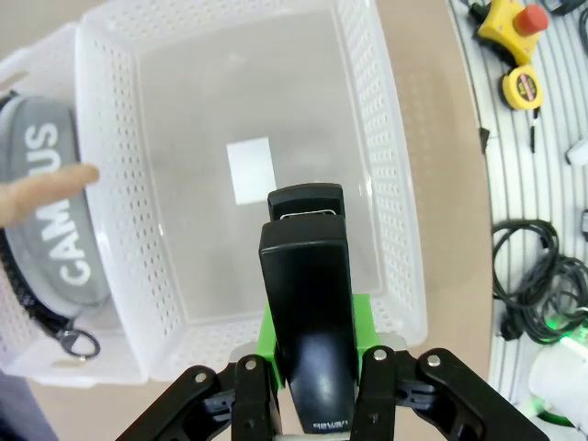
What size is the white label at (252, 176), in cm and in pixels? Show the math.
Actual size ≈ 5.1 cm
Edge pixels: (247, 141), (257, 201)
Size in pixels = √((257 - 247)² + (201 - 141)²) = 61 px
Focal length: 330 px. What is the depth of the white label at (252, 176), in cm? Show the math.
Distance = focal length · actual size / size in pixels = 330 · 5.1 / 61 = 27.6 cm
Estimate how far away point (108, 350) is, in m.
0.268
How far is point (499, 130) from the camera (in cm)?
39.3
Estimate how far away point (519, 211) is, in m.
0.413
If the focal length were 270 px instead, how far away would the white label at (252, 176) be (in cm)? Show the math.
Distance = focal length · actual size / size in pixels = 270 · 5.1 / 61 = 22.6 cm
